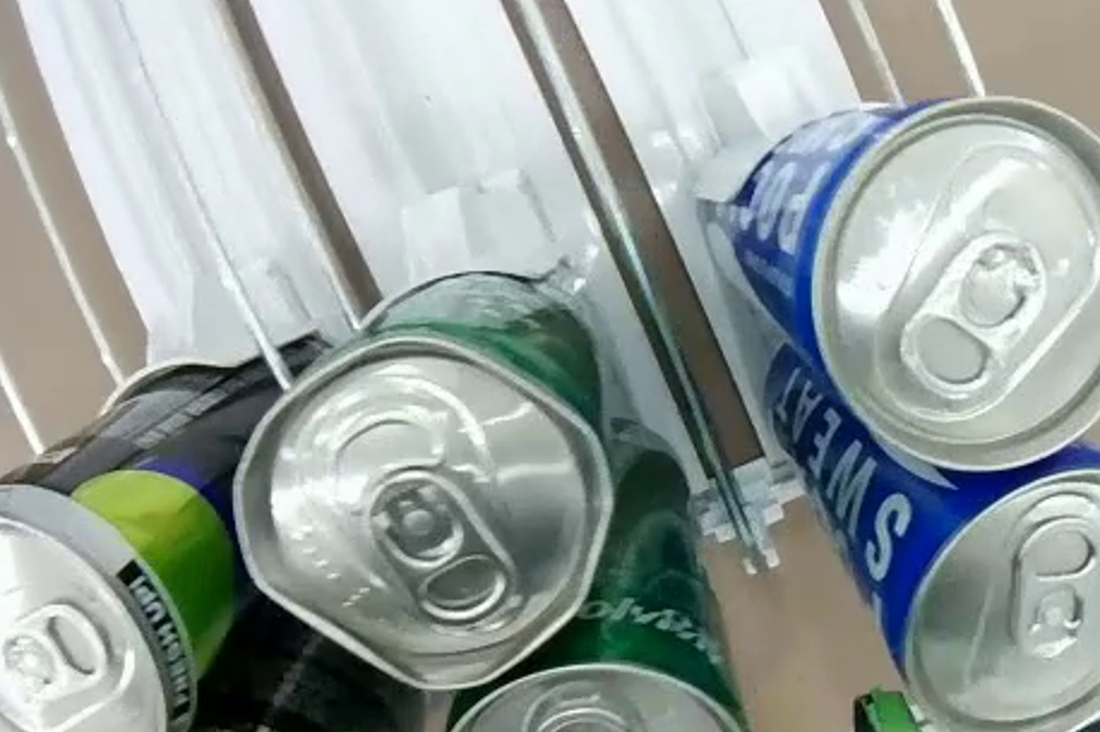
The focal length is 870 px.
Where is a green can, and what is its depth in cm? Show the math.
Location: (423, 493)
Edge pixels: (334, 353), (571, 615)
Size in the image = √((571 - 334)² + (615 - 353)²) = 353 px
Physical size ≈ 4.8 cm
Distance = focal length · physical size / size in the image = 870 · 4.8 / 353 = 11.8 cm
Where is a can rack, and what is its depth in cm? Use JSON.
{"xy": [176, 126], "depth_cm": 21.5}
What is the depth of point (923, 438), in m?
0.113
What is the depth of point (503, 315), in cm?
13.6
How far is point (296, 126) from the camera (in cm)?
21.9
